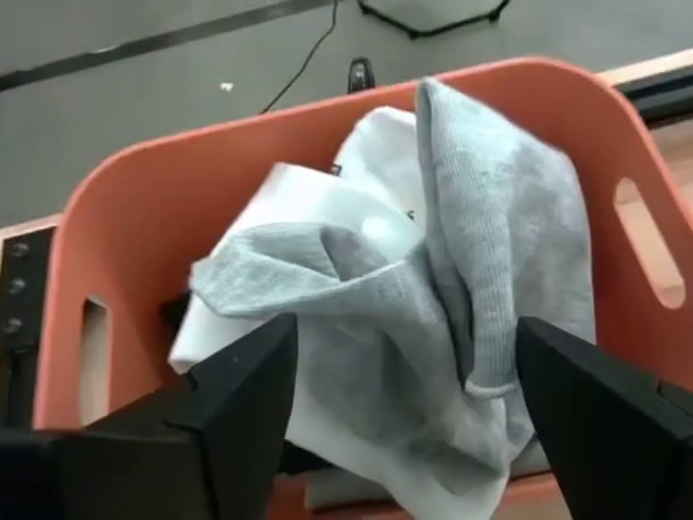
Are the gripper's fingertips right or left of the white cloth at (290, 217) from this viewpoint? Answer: right
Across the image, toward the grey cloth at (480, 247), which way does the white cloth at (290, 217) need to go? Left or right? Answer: right
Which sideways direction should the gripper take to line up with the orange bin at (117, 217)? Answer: left
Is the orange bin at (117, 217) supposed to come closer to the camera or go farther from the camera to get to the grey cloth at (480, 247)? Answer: closer
